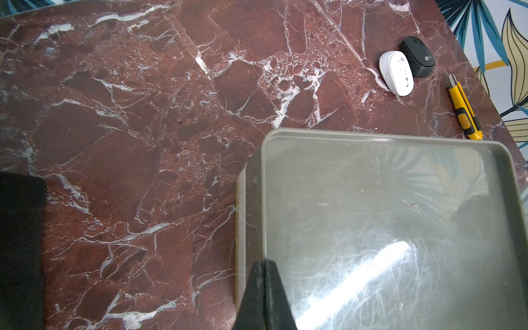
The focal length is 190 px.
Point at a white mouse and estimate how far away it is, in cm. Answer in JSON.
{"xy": [395, 69], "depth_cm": 39.1}
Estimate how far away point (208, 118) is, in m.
0.317
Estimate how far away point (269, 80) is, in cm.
35.4
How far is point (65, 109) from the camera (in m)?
0.274
